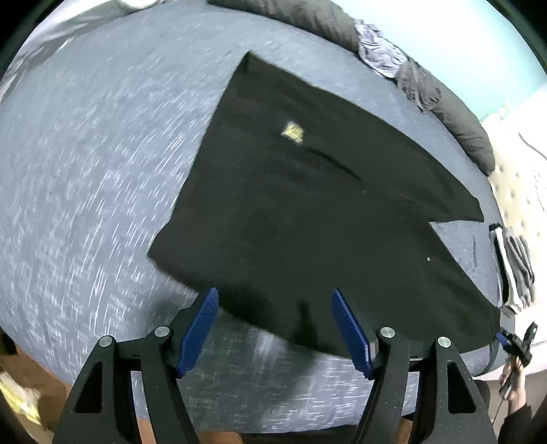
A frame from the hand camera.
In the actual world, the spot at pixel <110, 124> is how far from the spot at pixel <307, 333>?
~29.1 cm
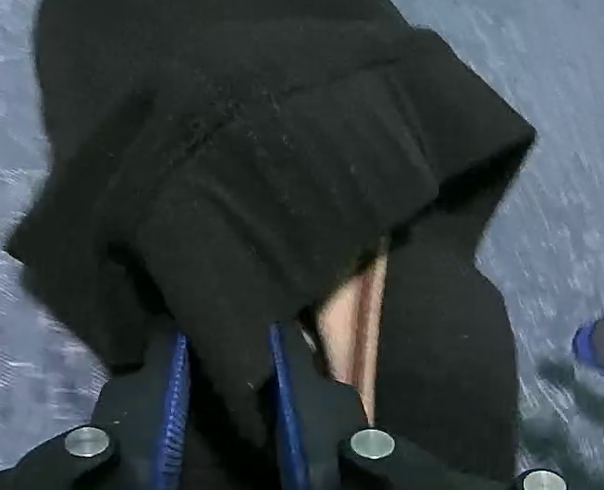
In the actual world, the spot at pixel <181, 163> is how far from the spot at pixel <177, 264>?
~2.3 cm
